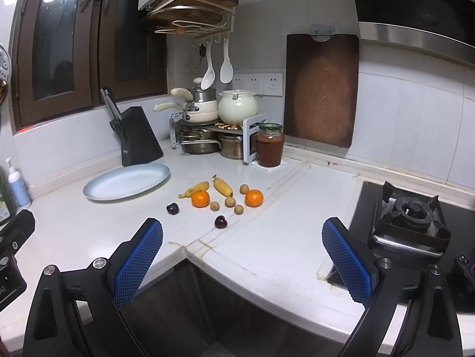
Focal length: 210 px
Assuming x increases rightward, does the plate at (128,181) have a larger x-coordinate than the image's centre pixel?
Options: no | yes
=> no
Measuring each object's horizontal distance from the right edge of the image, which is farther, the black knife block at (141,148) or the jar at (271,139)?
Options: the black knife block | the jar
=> the black knife block
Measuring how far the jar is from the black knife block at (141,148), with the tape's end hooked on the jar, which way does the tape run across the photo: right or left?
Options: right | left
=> left
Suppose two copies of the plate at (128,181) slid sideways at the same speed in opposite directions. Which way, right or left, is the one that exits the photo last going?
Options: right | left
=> right
